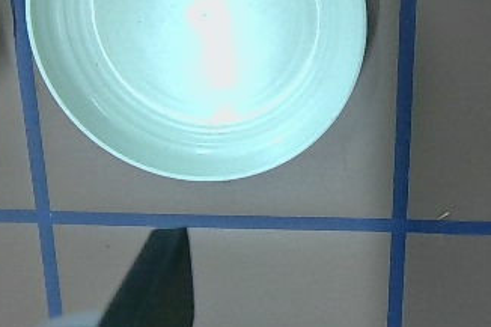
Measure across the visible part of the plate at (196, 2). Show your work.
Actual span ≈ 19.5 cm
Edges: (27, 12), (365, 12)
Span in the image = 365 − 27 = 338 px
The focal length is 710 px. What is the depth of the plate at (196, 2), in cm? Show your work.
Depth = focal length × actual span ÷ span in the image = 710 × 19.5 ÷ 338 = 41.0 cm
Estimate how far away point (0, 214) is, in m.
0.475
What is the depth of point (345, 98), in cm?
42.0
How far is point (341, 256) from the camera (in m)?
0.478
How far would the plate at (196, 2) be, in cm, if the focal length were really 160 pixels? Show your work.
Depth = focal length × actual span ÷ span in the image = 160 × 19.5 ÷ 338 = 9.2 cm
